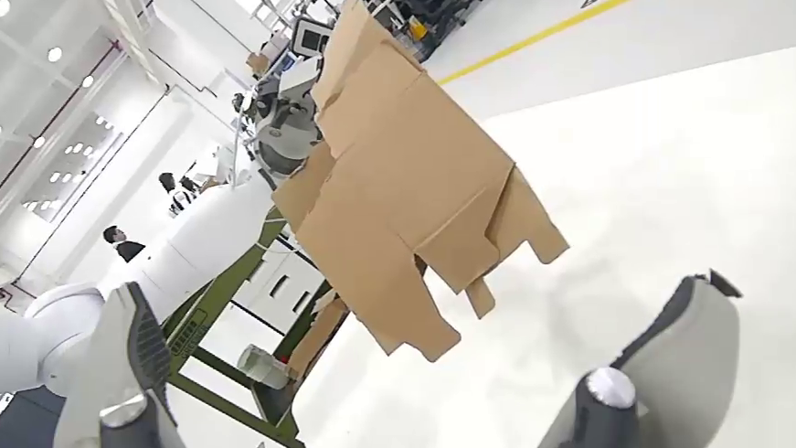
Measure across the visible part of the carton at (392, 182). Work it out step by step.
Physical size ≈ 14.3 cm
Edge pixels: (309, 254), (469, 118)
Apparent size = √((469 − 309)² + (254 − 118)²) = 210 px
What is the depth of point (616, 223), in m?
0.407
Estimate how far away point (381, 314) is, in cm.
30.2
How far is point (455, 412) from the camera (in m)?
0.423
